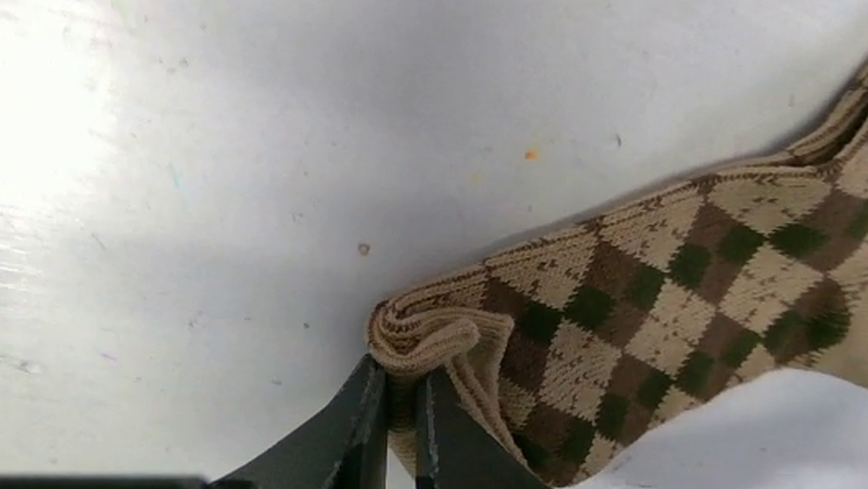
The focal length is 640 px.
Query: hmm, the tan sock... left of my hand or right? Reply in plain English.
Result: Pretty sure it's right.
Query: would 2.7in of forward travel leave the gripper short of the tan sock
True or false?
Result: false
